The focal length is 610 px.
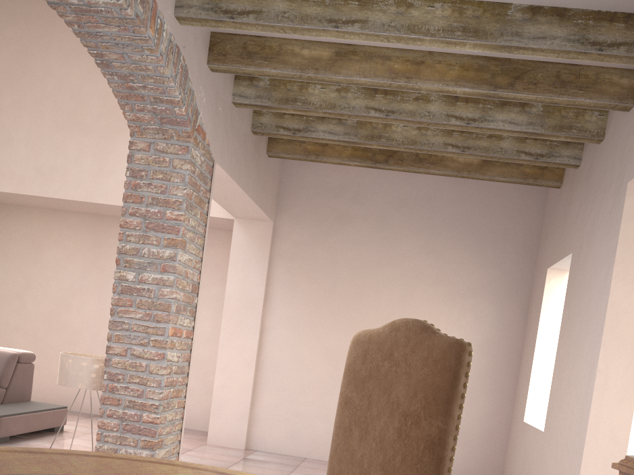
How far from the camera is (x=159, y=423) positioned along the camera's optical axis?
366 cm

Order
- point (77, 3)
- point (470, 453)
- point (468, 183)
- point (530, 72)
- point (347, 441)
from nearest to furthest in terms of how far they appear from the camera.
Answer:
point (347, 441)
point (77, 3)
point (530, 72)
point (470, 453)
point (468, 183)

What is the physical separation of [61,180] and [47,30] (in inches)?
58.4

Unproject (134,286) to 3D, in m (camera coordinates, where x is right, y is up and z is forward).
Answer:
(-1.12, -0.30, 3.84)

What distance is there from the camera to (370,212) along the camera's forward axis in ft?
20.0

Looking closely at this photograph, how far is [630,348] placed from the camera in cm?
334

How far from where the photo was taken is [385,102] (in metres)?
4.48

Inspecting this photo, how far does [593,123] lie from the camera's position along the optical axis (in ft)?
14.0

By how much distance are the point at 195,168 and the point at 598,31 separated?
2325 millimetres

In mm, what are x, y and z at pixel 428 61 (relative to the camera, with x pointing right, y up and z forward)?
(657, 998, 3924)

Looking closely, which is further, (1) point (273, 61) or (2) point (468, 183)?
(2) point (468, 183)

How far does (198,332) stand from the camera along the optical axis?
683 centimetres

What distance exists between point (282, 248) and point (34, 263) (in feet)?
10.1

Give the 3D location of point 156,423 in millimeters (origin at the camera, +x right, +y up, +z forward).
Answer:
(-998, -1125, 3662)

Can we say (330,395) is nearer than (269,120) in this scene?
No

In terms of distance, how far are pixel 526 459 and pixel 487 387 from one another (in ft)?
3.60

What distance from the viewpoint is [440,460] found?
1.74m

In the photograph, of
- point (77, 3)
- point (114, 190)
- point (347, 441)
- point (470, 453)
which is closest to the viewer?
point (347, 441)

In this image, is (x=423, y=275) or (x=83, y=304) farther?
(x=83, y=304)

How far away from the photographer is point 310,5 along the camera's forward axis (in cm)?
350

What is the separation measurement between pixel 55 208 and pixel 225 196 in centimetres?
286

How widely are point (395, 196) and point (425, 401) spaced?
4.41 m

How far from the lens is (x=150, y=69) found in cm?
357
